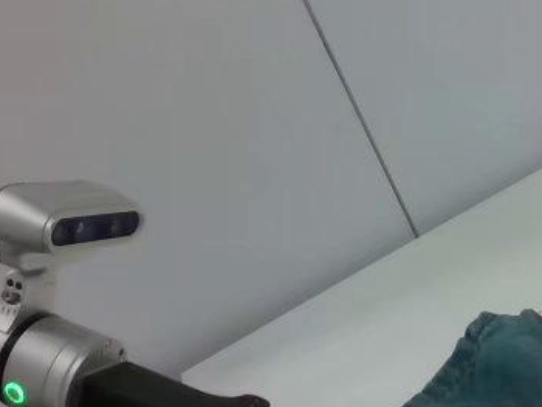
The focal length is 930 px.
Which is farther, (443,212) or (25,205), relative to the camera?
(443,212)

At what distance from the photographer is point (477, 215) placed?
0.866m

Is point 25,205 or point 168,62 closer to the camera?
point 25,205

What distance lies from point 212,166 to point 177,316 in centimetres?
14.1

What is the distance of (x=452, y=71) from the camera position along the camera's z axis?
89.8cm

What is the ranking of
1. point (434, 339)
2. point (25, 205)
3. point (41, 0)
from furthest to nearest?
point (41, 0) > point (434, 339) > point (25, 205)

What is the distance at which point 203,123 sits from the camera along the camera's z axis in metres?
0.855

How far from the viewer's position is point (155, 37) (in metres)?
0.838

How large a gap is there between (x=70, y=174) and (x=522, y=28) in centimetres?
44.9

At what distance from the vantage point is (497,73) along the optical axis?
0.907 meters

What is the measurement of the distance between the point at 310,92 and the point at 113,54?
17.8 cm

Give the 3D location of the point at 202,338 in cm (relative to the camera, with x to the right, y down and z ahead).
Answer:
(-6.3, 12.5, 87.6)

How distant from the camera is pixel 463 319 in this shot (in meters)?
0.654

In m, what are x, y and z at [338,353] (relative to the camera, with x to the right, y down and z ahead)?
(0.051, 0.114, 0.710)

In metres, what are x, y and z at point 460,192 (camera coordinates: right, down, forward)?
(0.187, -0.011, 0.915)

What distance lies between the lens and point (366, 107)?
0.887 meters

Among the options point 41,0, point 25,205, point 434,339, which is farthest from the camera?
point 41,0

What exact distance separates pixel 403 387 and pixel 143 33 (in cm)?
40.7

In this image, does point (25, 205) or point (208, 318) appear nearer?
point (25, 205)

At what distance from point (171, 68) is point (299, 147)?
0.136m

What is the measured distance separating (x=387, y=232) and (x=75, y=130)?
0.998ft

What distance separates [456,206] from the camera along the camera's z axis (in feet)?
3.003

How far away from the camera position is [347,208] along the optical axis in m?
0.893
